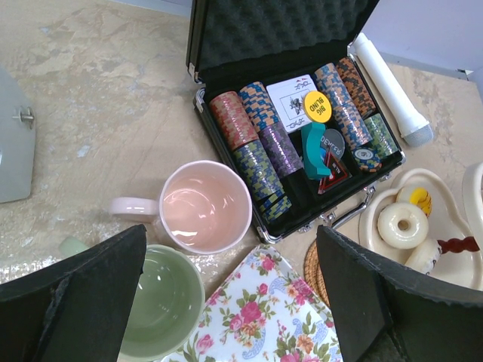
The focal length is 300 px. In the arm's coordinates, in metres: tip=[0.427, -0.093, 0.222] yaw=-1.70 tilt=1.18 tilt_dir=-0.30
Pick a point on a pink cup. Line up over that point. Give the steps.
Pink cup: at (204, 204)
Going straight down, the gripper lands at: (182, 250)
Error right in the picture ≈ 0.037 m
Error up in the picture ≈ 0.061 m
Picture right, in the arm's axes = (cos(yaw), sin(yaw)) = (cos(-1.70), sin(-1.70)) = (-0.129, -0.992)
Picture up, in the arm's axes = (-sin(yaw), cos(yaw)) = (0.992, -0.129)
Move = error right · picture right + error up · picture up = 0.037 · (-0.129, -0.992) + 0.061 · (0.992, -0.129) = (0.056, -0.045) m
Goal = tip + move = (0.427, -0.093) + (0.056, -0.045) = (0.483, -0.138) m
Distance to move = √(0.056² + (-0.045)²) = 0.072 m
Lined up before the move (within 0.02 m)? 0.072 ≥ 0.02, so no
